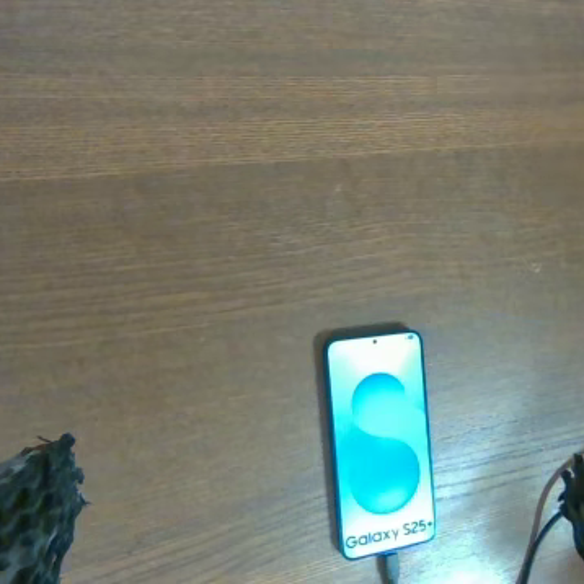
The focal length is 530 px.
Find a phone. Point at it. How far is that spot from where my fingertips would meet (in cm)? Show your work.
Where the fingertips would meet: at (328, 479), depth: about 9.5 cm
Phone: at (374, 364), depth: about 38.0 cm
Forward = object depth - fingertip depth = 38.0 - 9.5 = 28.5 cm
Right of the fingertips: about 3.0 cm
Down from the fingertips: about 1.8 cm
Distance = sqrt(forward^2 + right^2 + down^2) = sqrt(28.5^2 + 3.0^2 + 1.8^2) = 28.7 cm
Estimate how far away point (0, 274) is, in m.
0.316
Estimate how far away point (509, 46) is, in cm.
43.8
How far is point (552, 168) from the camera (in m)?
0.448
